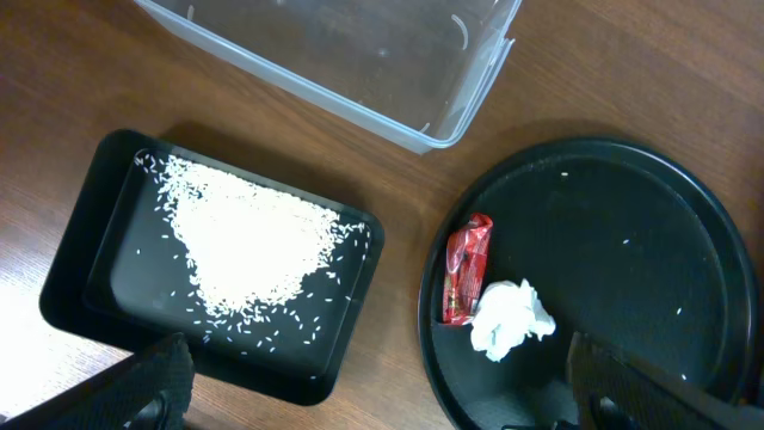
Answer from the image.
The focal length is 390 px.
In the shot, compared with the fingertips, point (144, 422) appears lower.
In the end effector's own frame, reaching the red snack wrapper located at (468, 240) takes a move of 8.3 cm right, 11.6 cm down and 25.9 cm forward.
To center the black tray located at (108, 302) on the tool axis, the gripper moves 26.6 cm left and 16.7 cm down.
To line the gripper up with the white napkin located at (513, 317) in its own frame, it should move 12.6 cm right and 17.9 cm down.
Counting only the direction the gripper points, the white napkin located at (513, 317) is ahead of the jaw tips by 22.1 cm.
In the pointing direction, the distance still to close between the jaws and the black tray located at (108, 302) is 22.5 cm.
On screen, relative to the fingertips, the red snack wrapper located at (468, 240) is higher.
